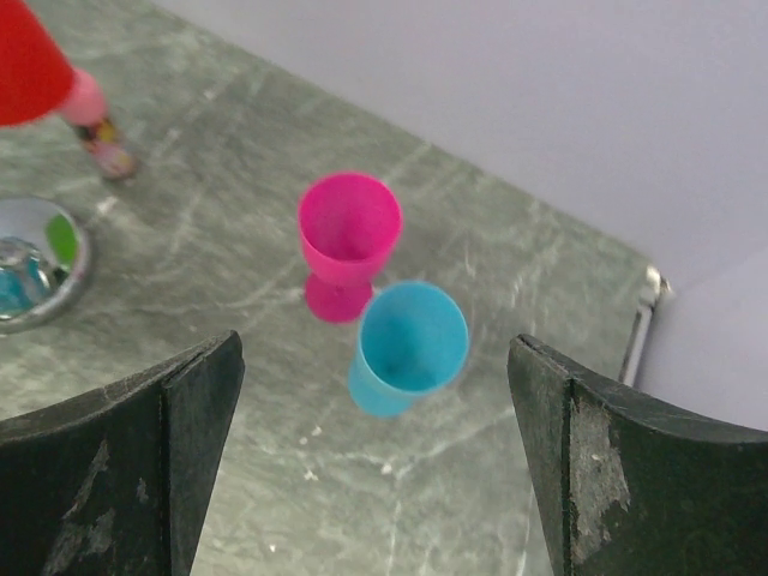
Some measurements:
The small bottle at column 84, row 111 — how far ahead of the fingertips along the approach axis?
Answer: Roughly 32.3 centimetres.
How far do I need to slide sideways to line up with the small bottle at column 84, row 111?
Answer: Just about 28.9 centimetres left.
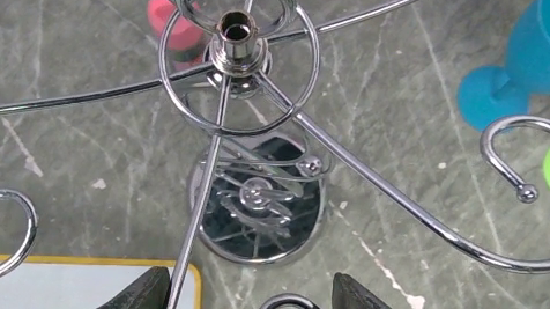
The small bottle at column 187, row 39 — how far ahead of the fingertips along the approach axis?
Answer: Roughly 28.3 centimetres.
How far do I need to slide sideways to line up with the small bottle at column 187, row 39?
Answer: Just about 6.5 centimetres left.
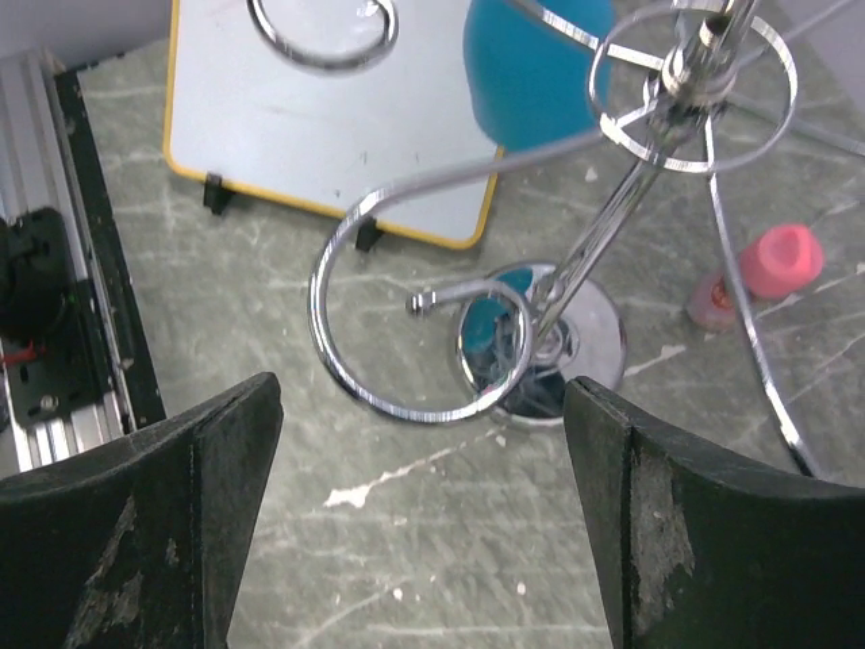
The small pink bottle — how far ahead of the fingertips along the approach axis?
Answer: Roughly 16.0 centimetres.
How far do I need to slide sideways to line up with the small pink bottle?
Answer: Just about 21.9 centimetres right.
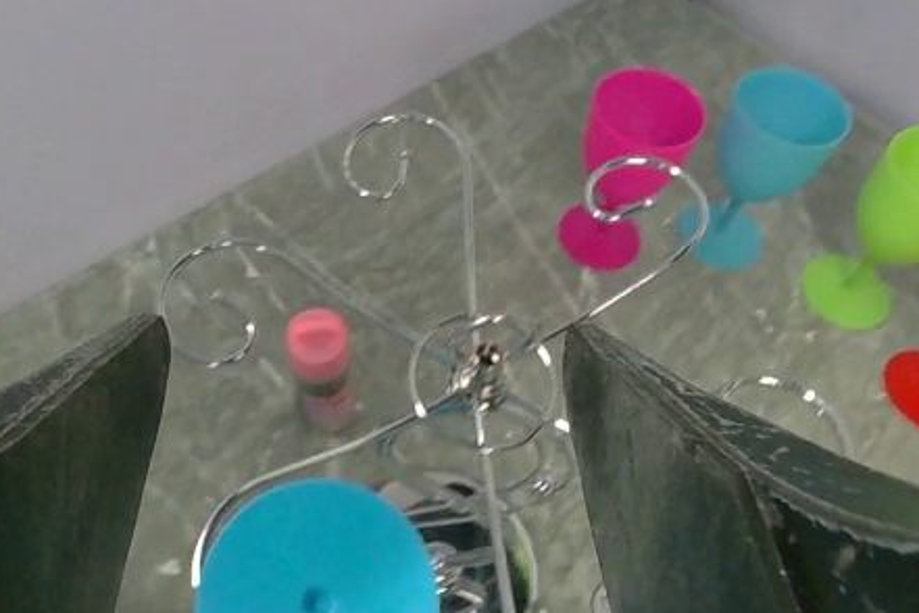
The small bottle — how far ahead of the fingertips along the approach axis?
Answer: Roughly 21.3 centimetres.
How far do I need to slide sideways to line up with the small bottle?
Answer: Just about 4.0 centimetres left.
